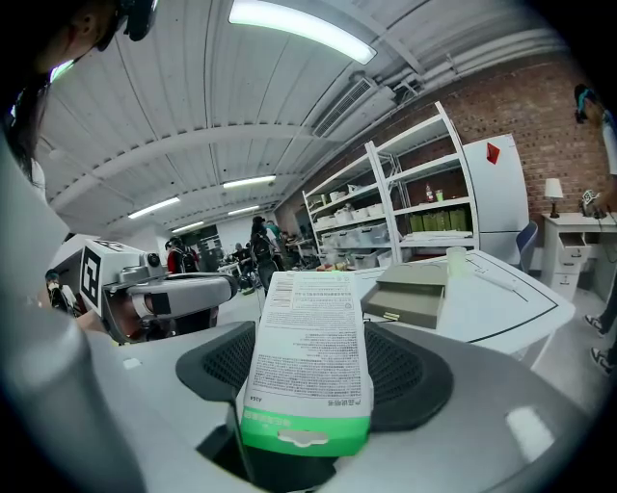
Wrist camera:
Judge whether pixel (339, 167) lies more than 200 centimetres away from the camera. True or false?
True.

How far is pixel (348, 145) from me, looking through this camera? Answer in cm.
252.3 centimetres.

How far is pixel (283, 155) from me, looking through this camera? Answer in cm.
277.6 centimetres.

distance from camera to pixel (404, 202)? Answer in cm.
198.7 centimetres.

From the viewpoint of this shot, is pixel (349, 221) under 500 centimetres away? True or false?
True.

